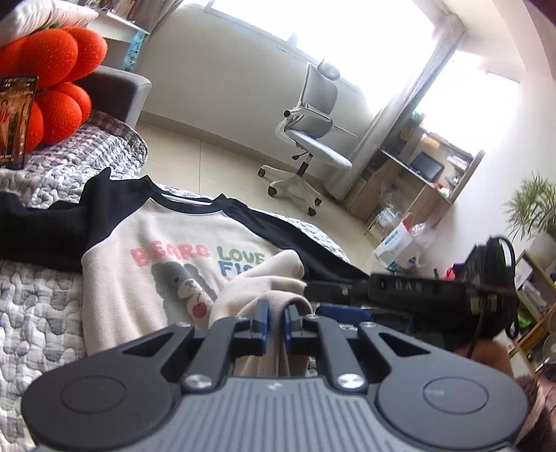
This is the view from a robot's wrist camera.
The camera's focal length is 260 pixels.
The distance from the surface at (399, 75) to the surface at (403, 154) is 870 mm.
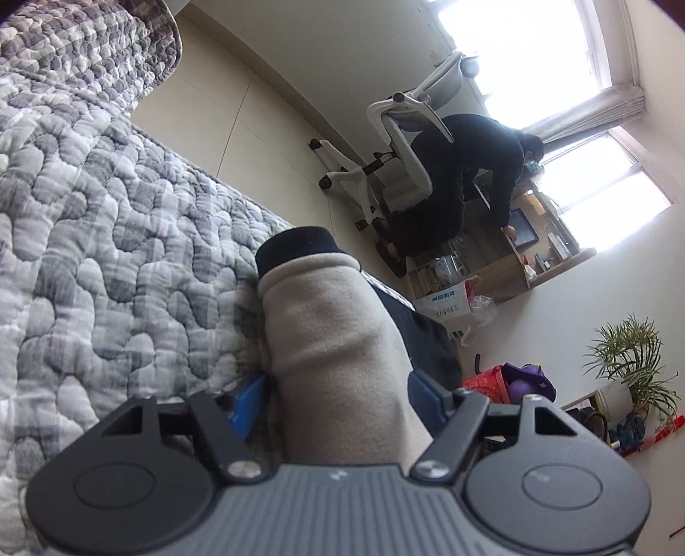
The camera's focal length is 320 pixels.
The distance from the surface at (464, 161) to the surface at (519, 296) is 955 mm.
